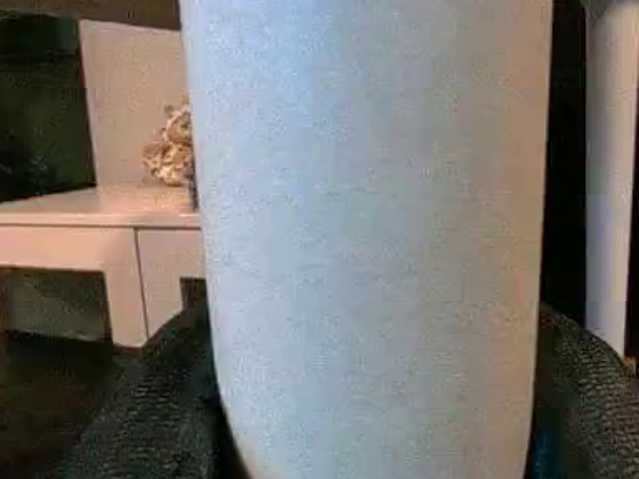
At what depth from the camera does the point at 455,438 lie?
7.0 cm

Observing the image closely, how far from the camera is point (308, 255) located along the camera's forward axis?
0.07 m

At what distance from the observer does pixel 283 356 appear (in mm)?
69

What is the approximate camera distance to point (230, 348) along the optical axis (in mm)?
74

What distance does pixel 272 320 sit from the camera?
0.07 meters

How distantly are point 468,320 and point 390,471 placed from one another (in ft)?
0.06

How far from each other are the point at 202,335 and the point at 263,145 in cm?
3.4

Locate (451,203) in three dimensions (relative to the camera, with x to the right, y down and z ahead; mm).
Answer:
(13, -3, 63)

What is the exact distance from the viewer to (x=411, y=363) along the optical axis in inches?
2.62

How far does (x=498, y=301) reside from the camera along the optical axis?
68 millimetres

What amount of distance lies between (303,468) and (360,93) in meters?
0.04

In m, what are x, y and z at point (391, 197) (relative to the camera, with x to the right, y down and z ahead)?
(0.007, -0.004, 0.062)

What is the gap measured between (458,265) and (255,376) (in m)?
0.03

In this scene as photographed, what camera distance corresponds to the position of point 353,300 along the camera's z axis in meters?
0.07
